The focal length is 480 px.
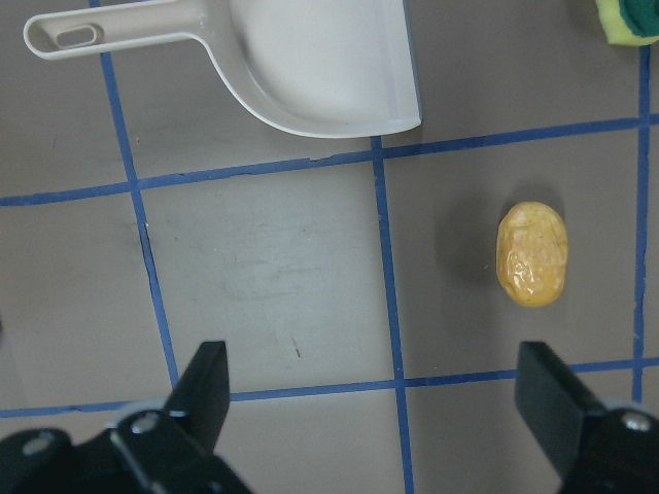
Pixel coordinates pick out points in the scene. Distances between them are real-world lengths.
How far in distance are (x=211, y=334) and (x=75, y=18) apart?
328 millimetres

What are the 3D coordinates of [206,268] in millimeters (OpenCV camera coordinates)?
(-126, 22, 471)

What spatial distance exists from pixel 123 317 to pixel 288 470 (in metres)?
0.235

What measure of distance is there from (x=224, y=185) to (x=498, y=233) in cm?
26.3

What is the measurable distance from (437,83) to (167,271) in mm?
315

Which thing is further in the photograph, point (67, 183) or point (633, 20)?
point (67, 183)

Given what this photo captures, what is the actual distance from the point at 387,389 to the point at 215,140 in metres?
0.298

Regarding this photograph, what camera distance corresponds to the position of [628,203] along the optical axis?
44.7cm

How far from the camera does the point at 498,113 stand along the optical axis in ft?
1.441

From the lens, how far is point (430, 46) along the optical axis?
43.3 cm

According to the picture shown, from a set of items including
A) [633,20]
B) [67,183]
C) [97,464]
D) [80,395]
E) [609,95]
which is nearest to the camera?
[97,464]

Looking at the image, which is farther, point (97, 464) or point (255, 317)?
point (255, 317)

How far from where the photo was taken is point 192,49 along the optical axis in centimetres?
44.4

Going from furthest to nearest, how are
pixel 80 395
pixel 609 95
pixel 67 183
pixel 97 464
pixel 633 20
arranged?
pixel 80 395
pixel 67 183
pixel 609 95
pixel 633 20
pixel 97 464

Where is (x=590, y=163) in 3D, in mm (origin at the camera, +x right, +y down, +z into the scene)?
(240, -77, 444)

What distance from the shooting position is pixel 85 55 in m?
0.448

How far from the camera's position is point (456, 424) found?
482 millimetres

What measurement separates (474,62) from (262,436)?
42.4cm

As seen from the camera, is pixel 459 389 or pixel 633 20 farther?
pixel 459 389

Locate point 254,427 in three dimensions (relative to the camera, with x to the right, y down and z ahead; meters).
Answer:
(-0.082, 0.190, 0.495)

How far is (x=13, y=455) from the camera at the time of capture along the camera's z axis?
9.1 centimetres

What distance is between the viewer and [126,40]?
44.5cm

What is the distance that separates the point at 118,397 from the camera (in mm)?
494
